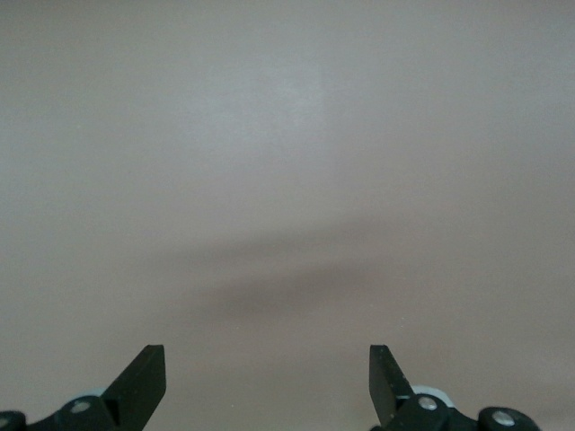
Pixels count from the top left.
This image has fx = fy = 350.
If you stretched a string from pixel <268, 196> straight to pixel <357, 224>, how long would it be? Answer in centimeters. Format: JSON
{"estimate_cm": 15.4}
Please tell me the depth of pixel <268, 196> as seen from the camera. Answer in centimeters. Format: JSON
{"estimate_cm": 56.1}
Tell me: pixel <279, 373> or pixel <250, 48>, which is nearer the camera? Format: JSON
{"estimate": "pixel <250, 48>"}
